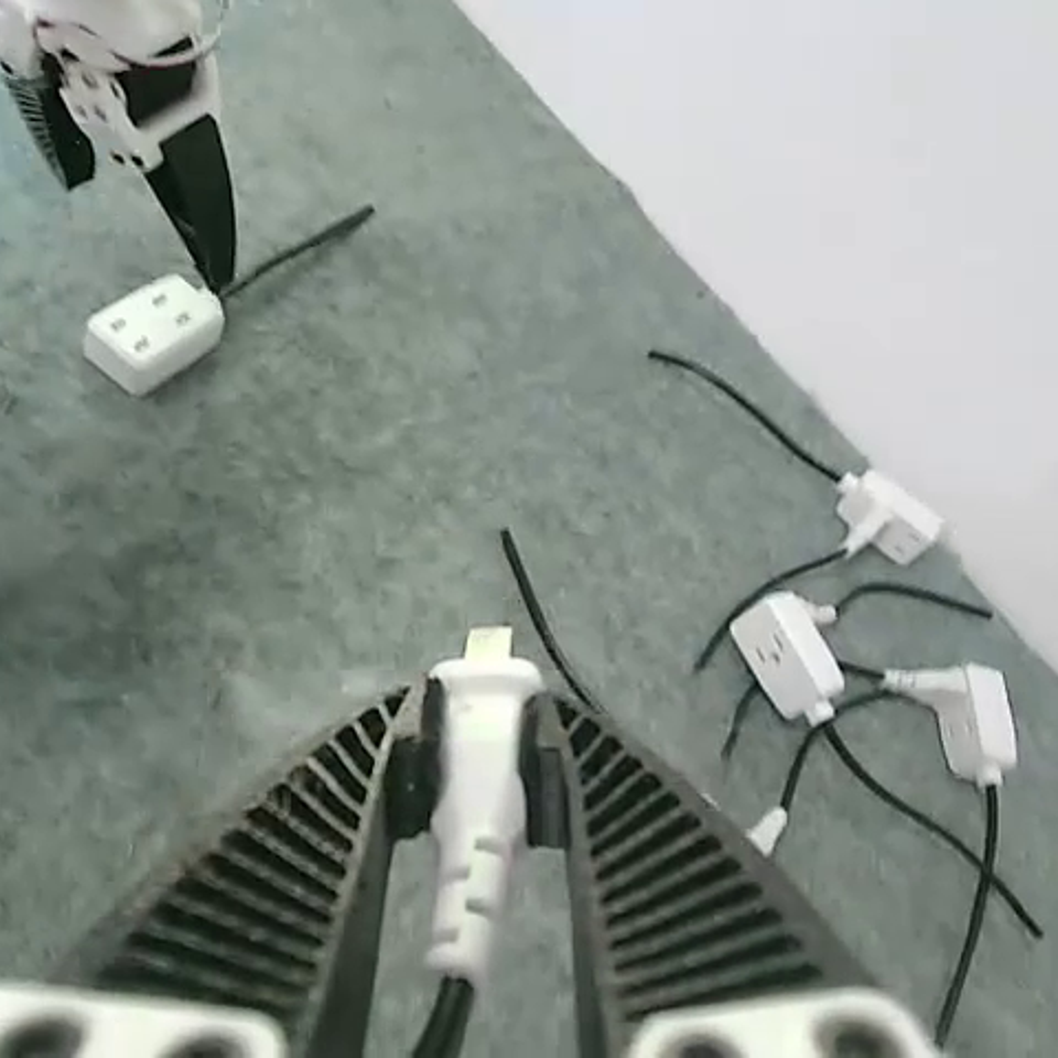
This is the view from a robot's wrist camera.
(1) Does a 2 centimeters opening suffice to grasp the white plug near column 148, row 336 across its width?
1: No
2: Yes
Solution: 1
(2) How long would the white plug near column 148, row 336 be if I held it up to a ruler?
1: 2.8 centimeters
2: 5.3 centimeters
Solution: 2
